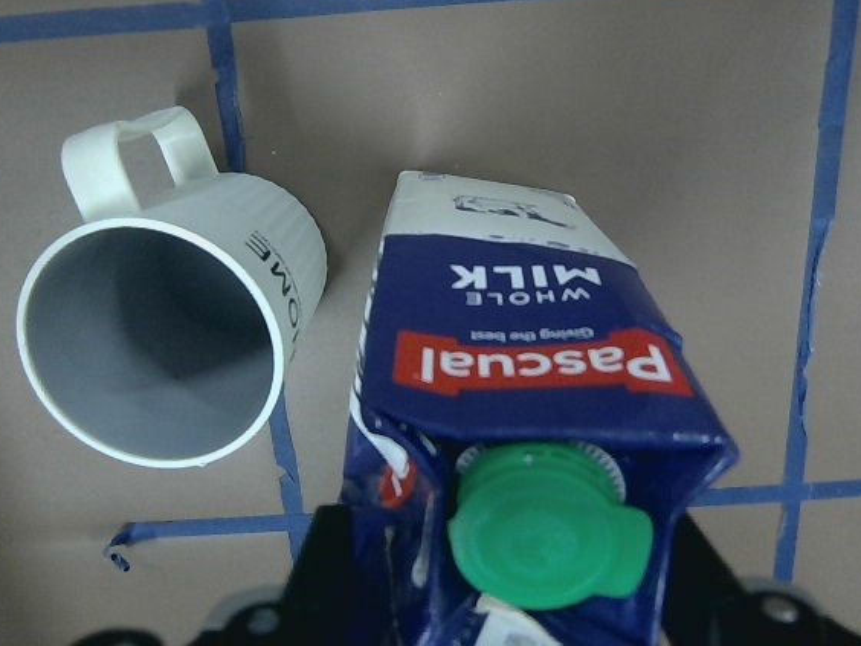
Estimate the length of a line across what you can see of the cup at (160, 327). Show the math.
True span ≈ 12.2 cm
Edge pixels: (122, 460), (210, 155)
Span in the image = √((210 − 122)² + (460 − 155)²) = 317 px
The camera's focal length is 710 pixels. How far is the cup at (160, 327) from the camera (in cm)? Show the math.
Depth = focal length × true span ÷ span in the image = 710 × 12.2 ÷ 317 = 27.3 cm
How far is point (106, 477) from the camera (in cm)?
34.7
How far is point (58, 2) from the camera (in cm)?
27.6
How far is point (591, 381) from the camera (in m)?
0.14
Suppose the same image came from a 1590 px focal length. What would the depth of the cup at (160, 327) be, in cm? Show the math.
Depth = focal length × true span ÷ span in the image = 1590 × 12.2 ÷ 317 = 61.2 cm
